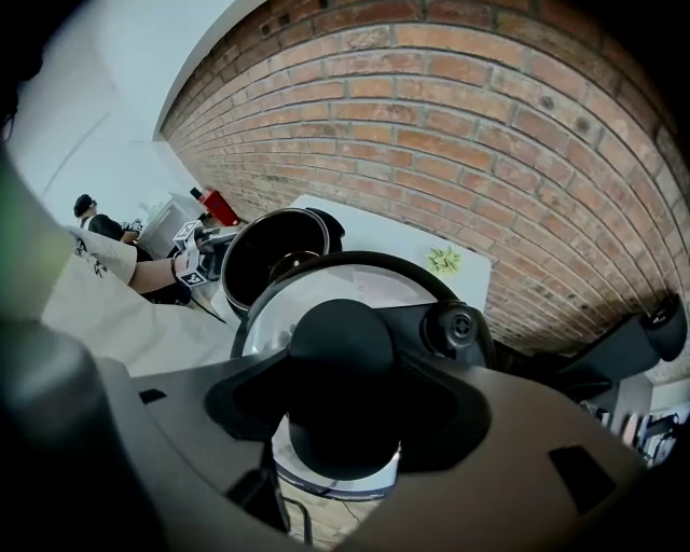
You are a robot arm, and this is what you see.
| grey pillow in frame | NO. |
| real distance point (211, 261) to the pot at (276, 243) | 169mm. |
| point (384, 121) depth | 305mm. |
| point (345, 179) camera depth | 532mm. |
